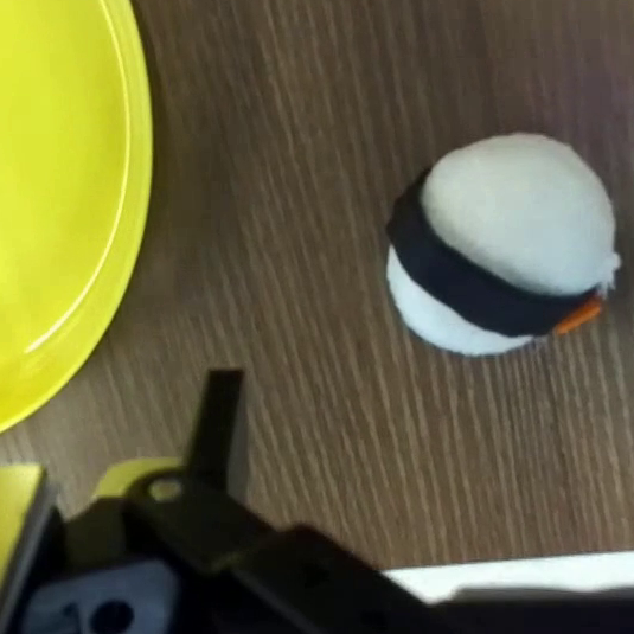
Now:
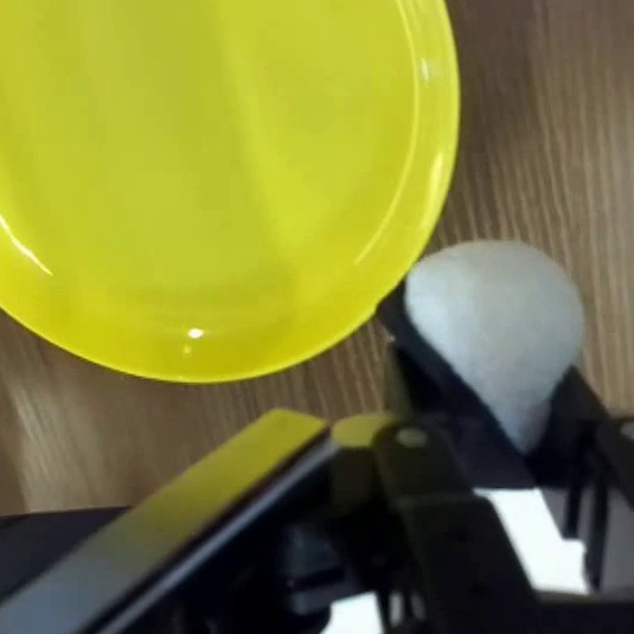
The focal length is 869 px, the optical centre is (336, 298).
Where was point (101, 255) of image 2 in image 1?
out of view
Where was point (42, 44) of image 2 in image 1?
out of view
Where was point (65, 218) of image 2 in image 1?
out of view
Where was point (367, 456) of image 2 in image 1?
on the gripper
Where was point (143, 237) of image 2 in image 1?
out of view
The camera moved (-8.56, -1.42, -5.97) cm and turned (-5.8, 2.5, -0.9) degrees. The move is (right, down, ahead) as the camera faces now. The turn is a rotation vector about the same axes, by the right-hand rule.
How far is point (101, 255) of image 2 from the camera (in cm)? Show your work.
Same point in image 1: out of view, so can't triangulate
Estimated depth: about 31.1 cm
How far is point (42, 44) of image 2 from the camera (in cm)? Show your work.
Same point in image 1: out of view, so can't triangulate
Estimated depth: about 28.6 cm
